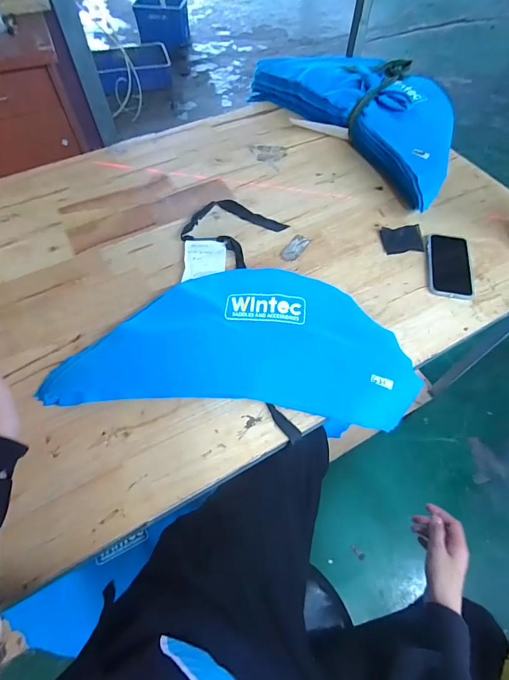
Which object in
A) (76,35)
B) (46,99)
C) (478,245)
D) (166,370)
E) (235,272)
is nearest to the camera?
(166,370)

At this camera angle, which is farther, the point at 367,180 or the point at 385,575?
the point at 385,575

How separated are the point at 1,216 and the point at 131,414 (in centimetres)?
52.3

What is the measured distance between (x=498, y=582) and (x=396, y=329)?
106.2cm

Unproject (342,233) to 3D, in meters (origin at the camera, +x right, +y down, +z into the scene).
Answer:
(0.175, -0.211, 0.691)

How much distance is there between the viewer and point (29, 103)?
1353mm

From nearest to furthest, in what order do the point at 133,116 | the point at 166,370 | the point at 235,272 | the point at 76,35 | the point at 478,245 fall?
1. the point at 166,370
2. the point at 235,272
3. the point at 478,245
4. the point at 76,35
5. the point at 133,116

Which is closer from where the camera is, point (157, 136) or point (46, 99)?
point (157, 136)

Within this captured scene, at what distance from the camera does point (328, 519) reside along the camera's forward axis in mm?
1132

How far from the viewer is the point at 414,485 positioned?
1.204 m

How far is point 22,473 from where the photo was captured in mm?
448

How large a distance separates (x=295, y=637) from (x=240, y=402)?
0.292m

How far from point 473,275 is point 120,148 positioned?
80.4 cm

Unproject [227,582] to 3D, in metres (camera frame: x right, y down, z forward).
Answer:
(-0.033, 0.297, 0.429)

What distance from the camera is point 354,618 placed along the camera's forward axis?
40.91 inches

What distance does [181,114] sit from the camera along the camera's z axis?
2461mm

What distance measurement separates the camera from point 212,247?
0.652 m

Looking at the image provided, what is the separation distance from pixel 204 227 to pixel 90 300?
0.255 m

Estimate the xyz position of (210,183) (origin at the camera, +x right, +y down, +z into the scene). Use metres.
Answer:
(-0.096, -0.340, 0.760)

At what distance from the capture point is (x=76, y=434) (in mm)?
488

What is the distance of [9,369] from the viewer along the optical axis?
52.4 cm

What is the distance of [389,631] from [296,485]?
216 mm

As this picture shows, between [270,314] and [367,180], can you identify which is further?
[367,180]
